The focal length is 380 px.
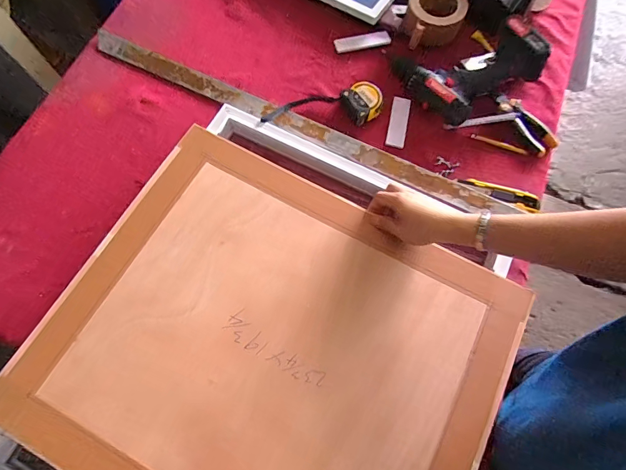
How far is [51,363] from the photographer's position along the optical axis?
51.8cm

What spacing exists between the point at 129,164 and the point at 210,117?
0.165 metres

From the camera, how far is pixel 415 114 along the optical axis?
0.699 metres

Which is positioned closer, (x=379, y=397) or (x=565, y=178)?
(x=379, y=397)

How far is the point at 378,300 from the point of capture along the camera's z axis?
0.554m

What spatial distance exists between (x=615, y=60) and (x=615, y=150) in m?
0.528

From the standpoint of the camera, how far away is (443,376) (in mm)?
520

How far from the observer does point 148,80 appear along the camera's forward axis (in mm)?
716

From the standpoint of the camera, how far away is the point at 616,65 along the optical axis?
1.807 metres

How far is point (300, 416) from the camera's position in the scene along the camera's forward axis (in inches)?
19.63

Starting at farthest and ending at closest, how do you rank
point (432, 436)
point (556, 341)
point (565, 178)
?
point (565, 178), point (556, 341), point (432, 436)

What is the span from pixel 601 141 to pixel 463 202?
144.5 centimetres

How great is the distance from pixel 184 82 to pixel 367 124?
352mm

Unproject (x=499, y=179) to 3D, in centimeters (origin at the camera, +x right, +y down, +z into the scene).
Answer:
(34.1, -10.1, 69.9)

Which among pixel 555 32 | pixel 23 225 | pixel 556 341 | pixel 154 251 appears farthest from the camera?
pixel 556 341

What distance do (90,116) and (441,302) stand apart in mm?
685

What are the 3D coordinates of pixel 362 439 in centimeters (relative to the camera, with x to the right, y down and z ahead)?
(6.5, 26.6, 49.6)

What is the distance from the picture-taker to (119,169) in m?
0.665

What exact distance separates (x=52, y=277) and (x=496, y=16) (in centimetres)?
93.4

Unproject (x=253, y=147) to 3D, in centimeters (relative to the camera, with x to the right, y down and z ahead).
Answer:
(-10.7, -15.8, 69.0)

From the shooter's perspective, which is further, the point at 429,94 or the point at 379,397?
the point at 429,94

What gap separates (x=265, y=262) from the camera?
558mm

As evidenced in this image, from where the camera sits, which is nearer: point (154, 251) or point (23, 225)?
point (154, 251)
